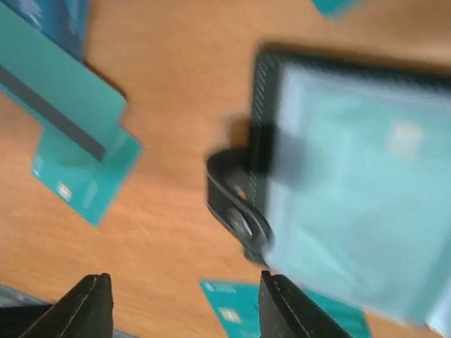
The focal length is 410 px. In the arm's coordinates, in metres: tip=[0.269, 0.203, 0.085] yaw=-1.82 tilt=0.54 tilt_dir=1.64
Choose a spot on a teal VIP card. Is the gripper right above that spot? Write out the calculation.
Teal VIP card: at (234, 301)
Going straight down, the gripper lands at: (281, 151)
Error right in the image ≈ -0.014 m
Error up in the image ≈ -0.109 m
Image right, in the arm's axes = (cos(yaw), sin(yaw)) = (cos(-1.82), sin(-1.82)) = (-0.247, -0.969)
Image up, in the arm's axes = (-sin(yaw), cos(yaw)) = (0.969, -0.247)
Move = error right * image right + error up * image up = -0.014 * (-0.247, -0.969) + (-0.109) * (0.969, -0.247) = (-0.102, 0.040) m
Target = tip + move = (0.269, 0.203) + (-0.102, 0.040) = (0.167, 0.243) m
Distance to move = sqrt((-0.102)^2 + 0.040^2) = 0.110 m
Lined up (within 0.02 m)? 0.110 >= 0.02, so no
